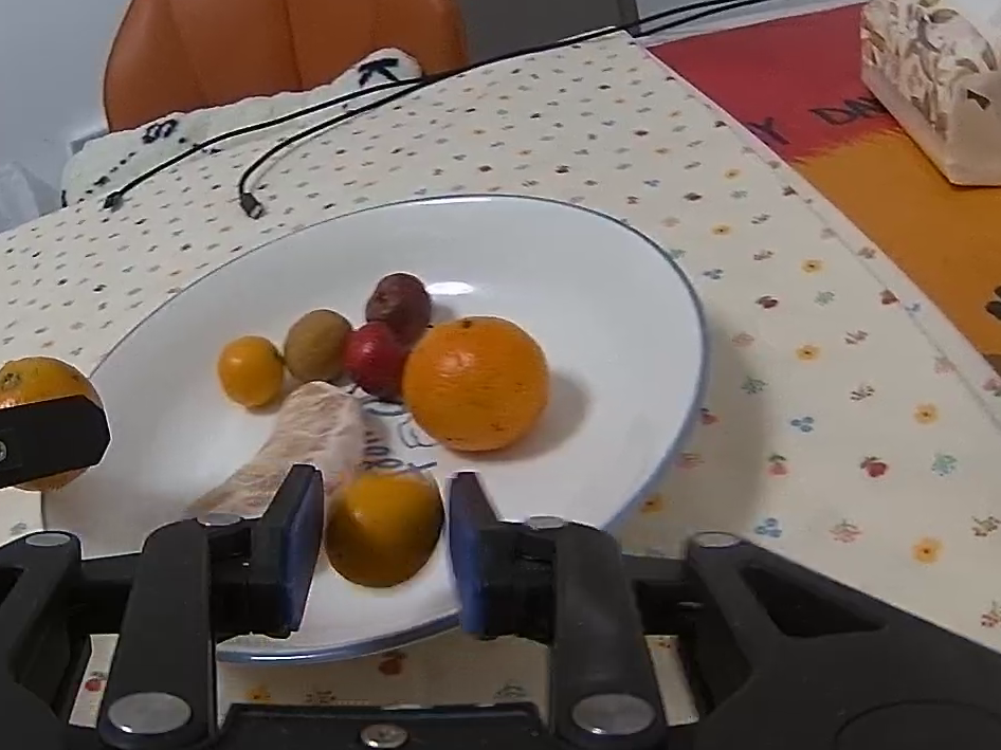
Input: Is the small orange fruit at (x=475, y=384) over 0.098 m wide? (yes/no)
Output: No
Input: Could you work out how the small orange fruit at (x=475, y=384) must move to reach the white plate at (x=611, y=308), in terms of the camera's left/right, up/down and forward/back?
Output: Right 0.047 m; up 0.021 m; forward 0.027 m
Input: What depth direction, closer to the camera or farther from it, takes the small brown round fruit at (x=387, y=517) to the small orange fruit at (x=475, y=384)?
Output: Farther
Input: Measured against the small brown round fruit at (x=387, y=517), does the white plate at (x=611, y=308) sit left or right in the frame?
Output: Right
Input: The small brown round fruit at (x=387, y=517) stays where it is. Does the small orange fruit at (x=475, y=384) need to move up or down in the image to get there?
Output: Down
